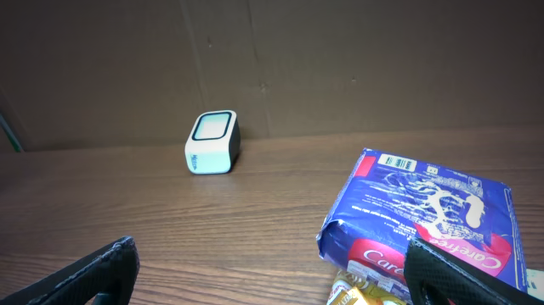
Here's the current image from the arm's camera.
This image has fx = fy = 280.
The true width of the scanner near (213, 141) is 10.9 cm.
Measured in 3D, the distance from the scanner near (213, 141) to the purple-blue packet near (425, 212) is 39.4 cm.
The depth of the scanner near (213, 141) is 52.6 cm.
